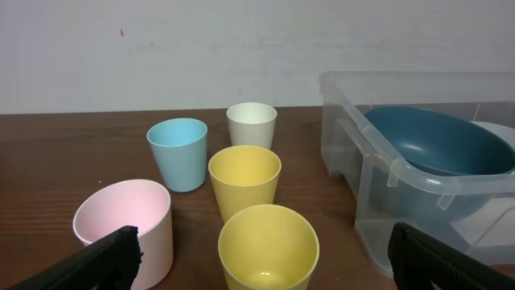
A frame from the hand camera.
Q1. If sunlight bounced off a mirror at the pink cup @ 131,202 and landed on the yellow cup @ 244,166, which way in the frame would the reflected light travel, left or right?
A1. right

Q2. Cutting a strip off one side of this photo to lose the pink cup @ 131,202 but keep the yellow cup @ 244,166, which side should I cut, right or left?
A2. left

